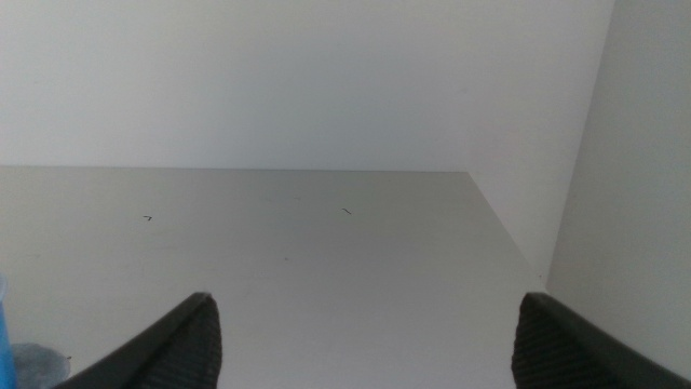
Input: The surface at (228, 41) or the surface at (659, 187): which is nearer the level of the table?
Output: surface at (659, 187)
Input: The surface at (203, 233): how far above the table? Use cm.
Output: 0.0
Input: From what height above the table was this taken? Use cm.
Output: 26.8
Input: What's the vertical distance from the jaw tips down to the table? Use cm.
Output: 18.8
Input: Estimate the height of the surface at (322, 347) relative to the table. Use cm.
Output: 0.0
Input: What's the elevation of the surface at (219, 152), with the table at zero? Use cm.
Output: 2.4
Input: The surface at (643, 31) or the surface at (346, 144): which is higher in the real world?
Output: surface at (643, 31)
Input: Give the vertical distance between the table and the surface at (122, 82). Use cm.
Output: 11.5
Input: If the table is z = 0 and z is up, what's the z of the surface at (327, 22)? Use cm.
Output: 19.4
